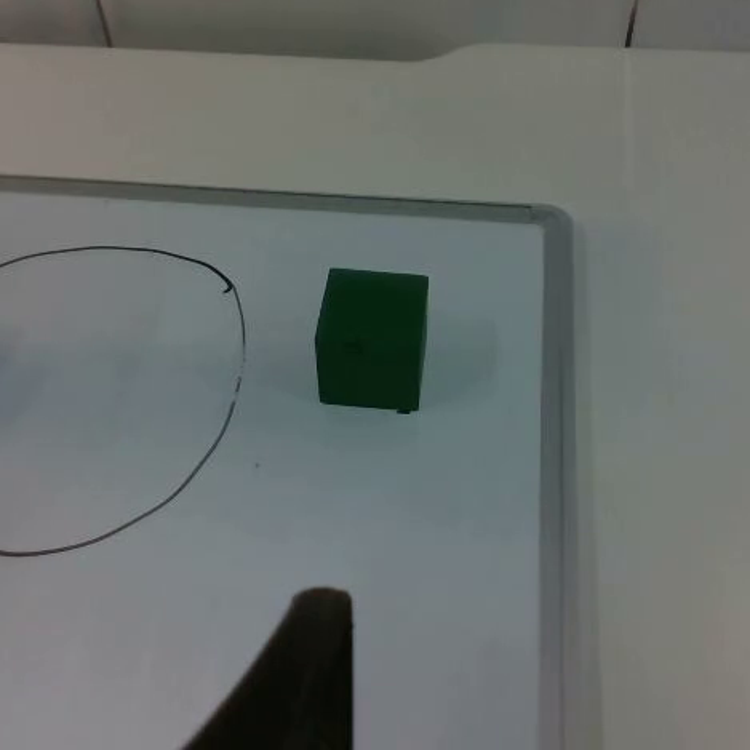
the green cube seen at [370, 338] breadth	0.050 metres.
